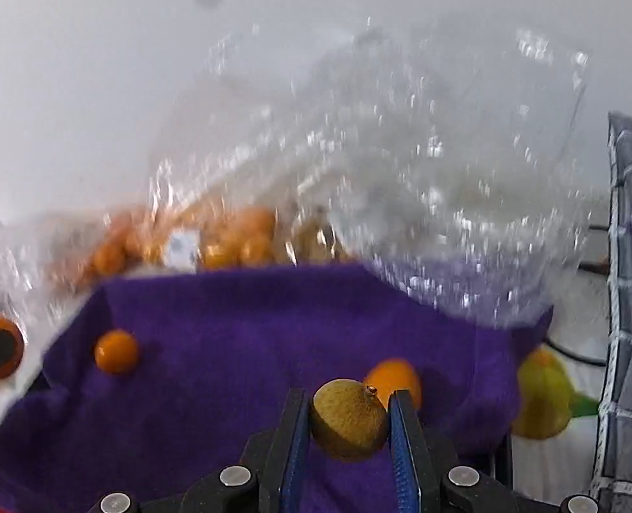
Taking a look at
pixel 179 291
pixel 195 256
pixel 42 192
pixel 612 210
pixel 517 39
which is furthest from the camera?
pixel 42 192

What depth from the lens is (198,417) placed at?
0.729 feet

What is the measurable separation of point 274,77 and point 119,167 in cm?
25.5

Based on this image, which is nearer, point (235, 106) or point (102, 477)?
point (102, 477)

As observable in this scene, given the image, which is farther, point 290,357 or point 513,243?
point 290,357

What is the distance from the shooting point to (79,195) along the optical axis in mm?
516

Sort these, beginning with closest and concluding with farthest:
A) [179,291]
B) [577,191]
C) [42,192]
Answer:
[577,191], [179,291], [42,192]

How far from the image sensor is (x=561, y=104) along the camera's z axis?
167 millimetres

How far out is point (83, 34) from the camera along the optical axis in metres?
0.375

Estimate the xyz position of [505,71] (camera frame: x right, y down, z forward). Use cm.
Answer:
(9.7, -10.2, 17.6)

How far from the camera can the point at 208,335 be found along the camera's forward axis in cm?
28.7

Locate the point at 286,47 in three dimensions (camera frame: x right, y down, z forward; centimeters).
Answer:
(-3.3, -21.1, 35.8)

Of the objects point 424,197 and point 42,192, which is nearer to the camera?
point 424,197

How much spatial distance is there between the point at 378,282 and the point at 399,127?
0.364 ft

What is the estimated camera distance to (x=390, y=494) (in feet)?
0.510

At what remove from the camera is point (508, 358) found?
0.548ft

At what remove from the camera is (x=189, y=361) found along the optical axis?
0.876 ft

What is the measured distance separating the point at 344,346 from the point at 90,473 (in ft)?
0.628

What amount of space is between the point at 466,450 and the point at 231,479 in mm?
118

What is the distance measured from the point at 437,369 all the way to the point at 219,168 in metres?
0.283

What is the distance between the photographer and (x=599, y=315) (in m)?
0.208

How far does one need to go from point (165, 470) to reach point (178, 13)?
16.66 inches

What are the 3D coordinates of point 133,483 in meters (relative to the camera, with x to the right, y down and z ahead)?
(-0.112, 0.129, 0.188)
